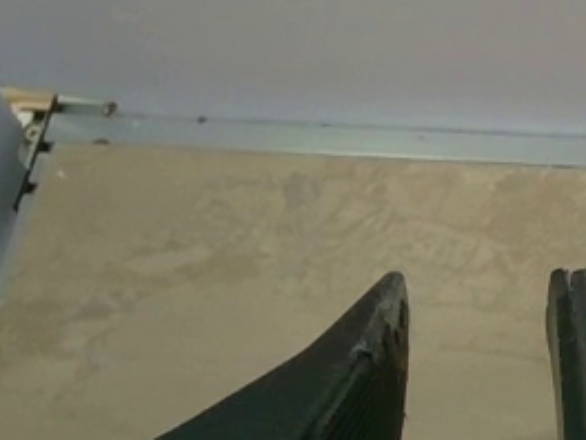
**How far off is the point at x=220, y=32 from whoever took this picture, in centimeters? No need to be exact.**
It's about 56 centimeters away.

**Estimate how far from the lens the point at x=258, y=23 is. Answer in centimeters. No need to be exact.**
Depth: 54 centimeters.

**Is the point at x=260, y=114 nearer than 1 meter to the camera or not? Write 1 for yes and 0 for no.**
1

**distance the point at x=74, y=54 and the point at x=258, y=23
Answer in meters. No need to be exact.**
About 0.12 meters apart.

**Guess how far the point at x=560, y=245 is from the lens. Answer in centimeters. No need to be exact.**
Roughly 54 centimeters from the viewpoint.

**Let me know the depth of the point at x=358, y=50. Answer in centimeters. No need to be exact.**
About 55 centimeters.

